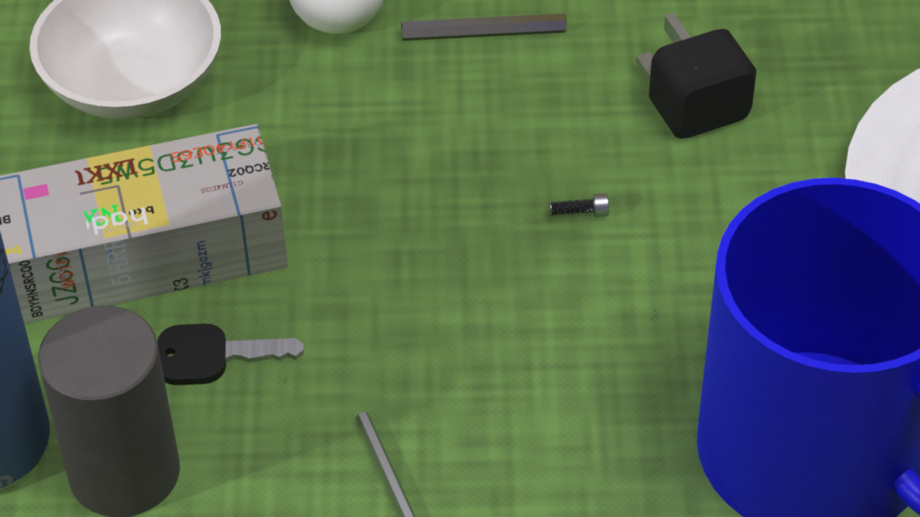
depth order the cylinder at pixel x=110, y=410 vs the bowl at pixel x=125, y=53 - farther ... bowl
estimated depth of the key at pixel x=213, y=352 (centimetres) ... 87
pixel x=694, y=300 depth value (centimetres) ... 89
